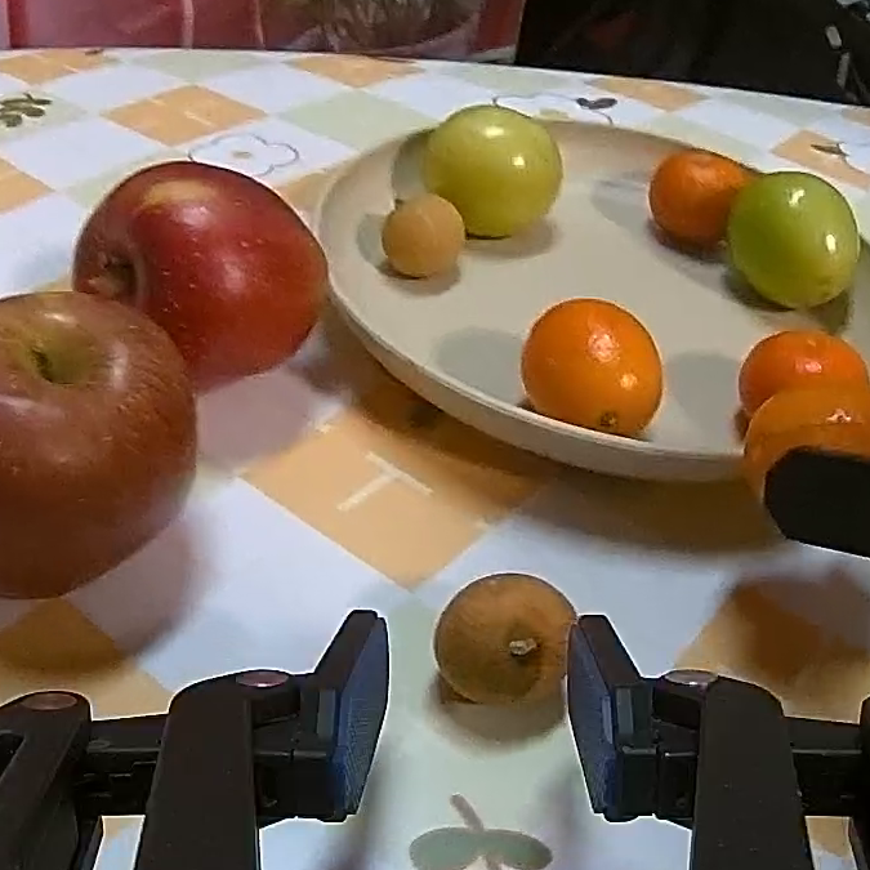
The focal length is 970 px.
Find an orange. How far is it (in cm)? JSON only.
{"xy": [588, 360], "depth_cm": 24.0}
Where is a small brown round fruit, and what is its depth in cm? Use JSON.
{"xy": [502, 633], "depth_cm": 16.7}
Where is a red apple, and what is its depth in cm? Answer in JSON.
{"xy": [50, 413], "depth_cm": 17.2}
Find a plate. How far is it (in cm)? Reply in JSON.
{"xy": [451, 331], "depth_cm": 29.0}
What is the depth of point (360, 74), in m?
0.470
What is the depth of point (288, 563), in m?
0.218
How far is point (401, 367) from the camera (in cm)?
24.1
